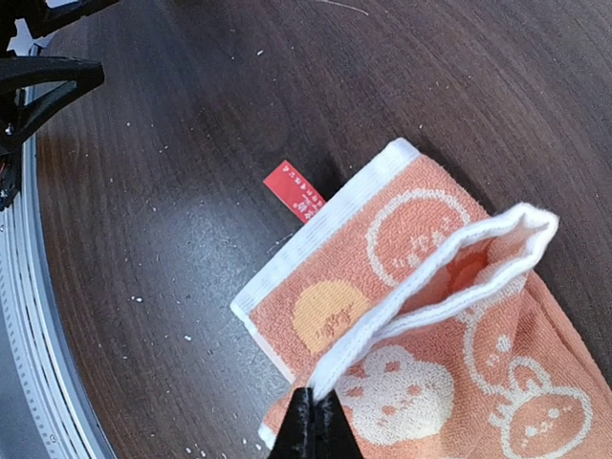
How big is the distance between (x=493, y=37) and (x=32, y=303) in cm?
47.7

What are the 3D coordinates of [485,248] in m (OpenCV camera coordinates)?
(0.077, 0.009, 0.129)

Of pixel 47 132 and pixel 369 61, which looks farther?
pixel 47 132

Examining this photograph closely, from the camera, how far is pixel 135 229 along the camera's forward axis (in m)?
0.215

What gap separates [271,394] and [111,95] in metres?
0.287

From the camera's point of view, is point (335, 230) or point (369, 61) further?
point (369, 61)

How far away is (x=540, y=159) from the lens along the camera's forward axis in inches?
5.45

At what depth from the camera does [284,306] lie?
16.2 cm

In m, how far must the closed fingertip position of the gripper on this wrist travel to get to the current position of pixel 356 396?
0.058

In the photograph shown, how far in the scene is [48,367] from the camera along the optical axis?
24.5 cm

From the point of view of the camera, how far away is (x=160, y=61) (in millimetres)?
231

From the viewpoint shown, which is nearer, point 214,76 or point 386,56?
point 386,56

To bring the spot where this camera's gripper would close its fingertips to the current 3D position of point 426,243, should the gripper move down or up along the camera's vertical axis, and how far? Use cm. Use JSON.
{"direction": "up", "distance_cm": 4.8}

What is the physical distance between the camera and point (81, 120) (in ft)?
0.858

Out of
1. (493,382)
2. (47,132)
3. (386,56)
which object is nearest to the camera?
(493,382)

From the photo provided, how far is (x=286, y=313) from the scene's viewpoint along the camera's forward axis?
162 millimetres

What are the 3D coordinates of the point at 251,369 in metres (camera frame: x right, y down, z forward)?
(-0.035, 0.083, 0.174)

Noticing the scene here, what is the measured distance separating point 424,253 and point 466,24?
0.477 ft

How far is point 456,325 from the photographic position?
0.420 ft

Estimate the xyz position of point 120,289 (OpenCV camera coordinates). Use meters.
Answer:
(-0.145, 0.047, 0.214)

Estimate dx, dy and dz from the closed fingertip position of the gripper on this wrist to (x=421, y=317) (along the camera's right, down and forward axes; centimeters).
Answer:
(4.2, -1.9, 2.8)

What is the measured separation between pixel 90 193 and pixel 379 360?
263mm

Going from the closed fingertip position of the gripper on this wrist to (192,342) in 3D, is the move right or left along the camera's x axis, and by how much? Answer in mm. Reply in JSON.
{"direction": "left", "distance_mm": 77}

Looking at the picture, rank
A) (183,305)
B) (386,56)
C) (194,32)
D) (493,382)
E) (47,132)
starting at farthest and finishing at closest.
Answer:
(47,132) > (194,32) > (183,305) > (386,56) > (493,382)

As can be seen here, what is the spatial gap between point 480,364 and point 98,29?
19.04 inches

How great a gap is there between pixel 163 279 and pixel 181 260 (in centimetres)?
2.1

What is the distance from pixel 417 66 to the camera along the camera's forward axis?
0.164m
